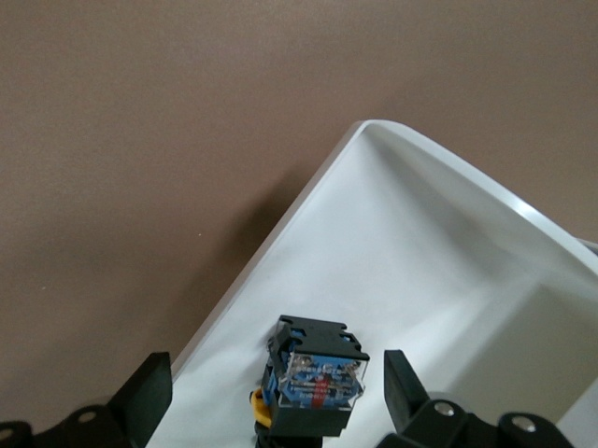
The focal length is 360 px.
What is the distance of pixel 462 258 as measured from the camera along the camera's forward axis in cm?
17.8

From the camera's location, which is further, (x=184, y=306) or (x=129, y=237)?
(x=184, y=306)

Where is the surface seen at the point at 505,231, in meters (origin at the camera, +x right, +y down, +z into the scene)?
(0.086, 0.003, 0.152)

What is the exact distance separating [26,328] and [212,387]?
5.81 inches

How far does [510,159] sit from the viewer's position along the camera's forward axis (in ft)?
0.86

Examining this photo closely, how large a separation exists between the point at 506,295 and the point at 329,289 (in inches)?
3.80

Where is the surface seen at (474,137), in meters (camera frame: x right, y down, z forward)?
(0.121, -0.061, 0.251)

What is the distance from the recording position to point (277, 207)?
0.23 metres

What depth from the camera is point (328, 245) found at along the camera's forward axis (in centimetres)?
15.6

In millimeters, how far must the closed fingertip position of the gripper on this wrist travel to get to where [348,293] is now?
43

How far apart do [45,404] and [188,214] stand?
162mm

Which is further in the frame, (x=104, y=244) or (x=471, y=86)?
(x=471, y=86)

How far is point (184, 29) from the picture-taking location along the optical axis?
19.5 centimetres

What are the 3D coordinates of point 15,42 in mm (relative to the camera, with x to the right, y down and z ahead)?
(-144, -92, 181)

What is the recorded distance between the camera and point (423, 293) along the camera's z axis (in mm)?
178

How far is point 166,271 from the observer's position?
9.07 inches

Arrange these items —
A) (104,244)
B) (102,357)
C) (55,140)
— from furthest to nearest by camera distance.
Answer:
(102,357) → (104,244) → (55,140)

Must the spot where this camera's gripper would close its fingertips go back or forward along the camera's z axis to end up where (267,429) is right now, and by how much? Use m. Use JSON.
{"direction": "back", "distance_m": 0.018}

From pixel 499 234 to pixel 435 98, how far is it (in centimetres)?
11.5

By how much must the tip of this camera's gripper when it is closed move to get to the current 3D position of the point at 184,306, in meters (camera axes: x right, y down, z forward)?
(-0.067, -0.006, 0.076)

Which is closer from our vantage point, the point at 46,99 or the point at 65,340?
the point at 46,99

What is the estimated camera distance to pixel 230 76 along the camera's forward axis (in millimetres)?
206

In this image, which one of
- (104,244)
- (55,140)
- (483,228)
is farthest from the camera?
(104,244)

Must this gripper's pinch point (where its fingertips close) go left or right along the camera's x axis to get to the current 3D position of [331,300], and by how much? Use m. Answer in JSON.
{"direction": "right", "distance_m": 0.024}

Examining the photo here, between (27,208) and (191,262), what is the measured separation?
0.313 ft

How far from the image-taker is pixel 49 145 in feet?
0.64

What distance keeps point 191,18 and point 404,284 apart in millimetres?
179
